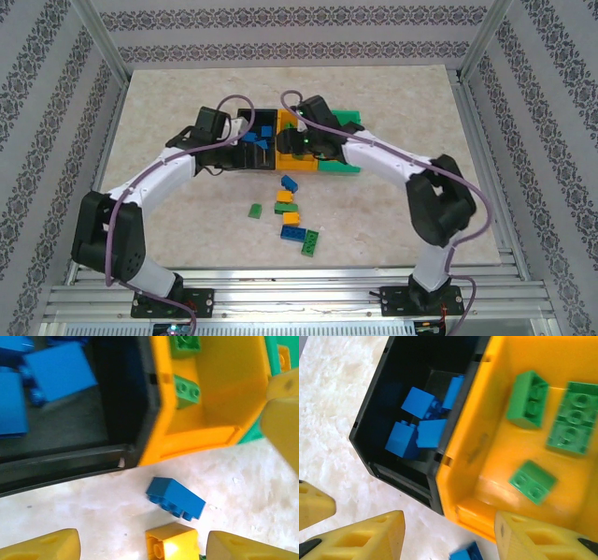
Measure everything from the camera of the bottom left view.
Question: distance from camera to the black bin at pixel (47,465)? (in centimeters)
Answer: 14.5 centimeters.

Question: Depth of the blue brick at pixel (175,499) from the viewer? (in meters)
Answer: 0.206 meters.

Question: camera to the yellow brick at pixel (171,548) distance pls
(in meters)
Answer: 0.201 meters.

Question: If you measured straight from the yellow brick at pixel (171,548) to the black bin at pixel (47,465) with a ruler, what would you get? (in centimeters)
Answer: 12.8 centimeters.

